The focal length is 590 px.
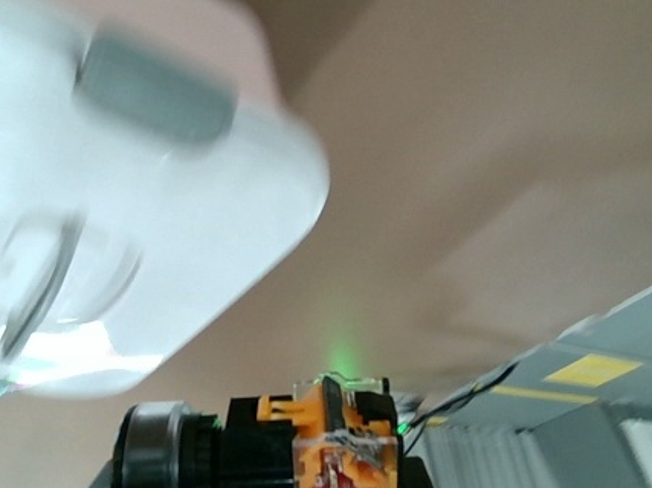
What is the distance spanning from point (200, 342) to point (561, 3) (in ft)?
1.82

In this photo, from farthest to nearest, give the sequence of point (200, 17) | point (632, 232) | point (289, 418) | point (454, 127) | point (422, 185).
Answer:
point (632, 232) > point (422, 185) > point (454, 127) > point (200, 17) > point (289, 418)

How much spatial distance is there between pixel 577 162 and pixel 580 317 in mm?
366

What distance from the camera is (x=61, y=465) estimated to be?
1.11 m

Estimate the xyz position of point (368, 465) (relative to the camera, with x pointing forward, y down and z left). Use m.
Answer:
(0.131, 0.050, -0.010)

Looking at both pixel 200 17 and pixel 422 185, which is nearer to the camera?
pixel 200 17

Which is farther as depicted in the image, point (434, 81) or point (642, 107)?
point (642, 107)

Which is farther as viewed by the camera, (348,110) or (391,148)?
(391,148)

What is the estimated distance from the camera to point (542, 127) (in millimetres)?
519

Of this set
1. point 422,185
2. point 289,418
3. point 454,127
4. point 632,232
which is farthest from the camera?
point 632,232

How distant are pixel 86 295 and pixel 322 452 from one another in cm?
27.7

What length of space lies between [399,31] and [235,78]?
6.18 inches

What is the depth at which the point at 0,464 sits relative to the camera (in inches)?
41.74

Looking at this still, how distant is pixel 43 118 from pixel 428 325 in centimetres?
63.8

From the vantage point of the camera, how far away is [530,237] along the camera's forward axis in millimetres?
659

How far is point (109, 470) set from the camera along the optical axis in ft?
0.47

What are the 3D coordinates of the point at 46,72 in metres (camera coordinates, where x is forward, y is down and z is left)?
(0.229, -0.067, 0.110)

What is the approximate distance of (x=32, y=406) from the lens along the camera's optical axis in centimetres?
86.1

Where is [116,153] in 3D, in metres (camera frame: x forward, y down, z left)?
(0.269, -0.042, 0.096)

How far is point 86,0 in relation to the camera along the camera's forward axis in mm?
264

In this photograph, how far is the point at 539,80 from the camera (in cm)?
47.4

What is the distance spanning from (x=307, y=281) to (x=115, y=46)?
461 mm

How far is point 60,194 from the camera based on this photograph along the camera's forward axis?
11.29 inches
